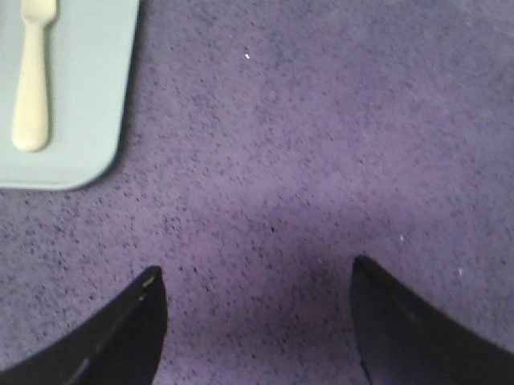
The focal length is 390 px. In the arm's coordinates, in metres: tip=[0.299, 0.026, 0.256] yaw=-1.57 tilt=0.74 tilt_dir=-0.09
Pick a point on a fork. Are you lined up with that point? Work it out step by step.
Fork: at (34, 80)
Going straight down, the gripper lands at: (244, 318)
Offset right in the image: about -0.152 m
Offset up in the image: about 0.165 m
Image right, in the arm's axes = (cos(yaw), sin(yaw)) = (cos(-1.57), sin(-1.57)) = (0.001, -1.000)
Image up, in the arm's axes = (-sin(yaw), cos(yaw)) = (1.000, 0.001)
Move = offset right * image right + offset up * image up = -0.152 * (0.001, -1.000) + 0.165 * (1.000, 0.001) = (0.165, 0.152) m
Target = tip + move = (0.299, 0.026) + (0.165, 0.152) = (0.464, 0.178) m
Length of the move = sqrt(0.165^2 + 0.152^2) = 0.224 m
Lined up (within 0.02 m)? 0.224 >= 0.02, so no
